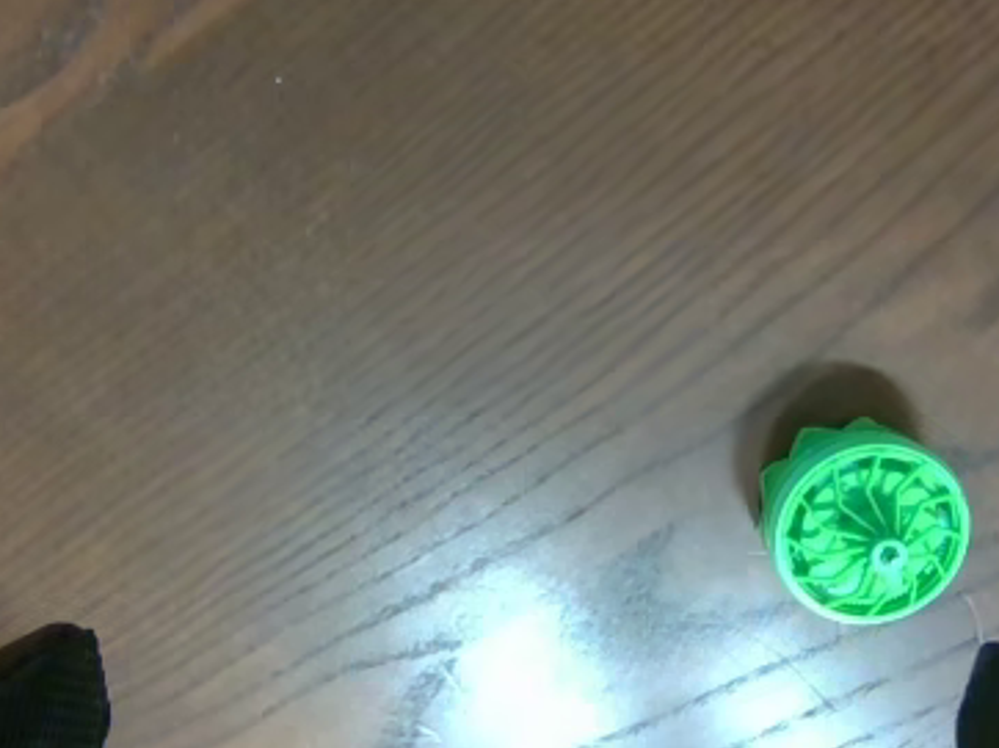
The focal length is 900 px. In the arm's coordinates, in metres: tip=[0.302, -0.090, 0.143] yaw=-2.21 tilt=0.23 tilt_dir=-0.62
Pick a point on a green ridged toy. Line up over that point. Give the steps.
Green ridged toy: pixel (862, 495)
Going straight down, the gripper lands at: (524, 395)
Gap right in the picture ≈ 0.086 m
Gap up in the picture ≈ -0.021 m
Picture right, in the arm's axes = (cos(yaw), sin(yaw)) = (cos(-2.21), sin(-2.21)) = (-0.597, -0.803)
Picture up, in the arm's axes = (-sin(yaw), cos(yaw)) = (0.803, -0.597)
Move = gap right · picture right + gap up · picture up = 0.086 · (-0.597, -0.803) + (-0.021) · (0.803, -0.597) = (-0.068, -0.057) m
New position = tip + move = (0.302, -0.090) + (-0.068, -0.057) = (0.234, -0.147) m
Length of the move = √((-0.068)² + (-0.057)²) = 0.089 m
Already lined up (within 0.02 m)? 0.089 ≥ 0.02, so no
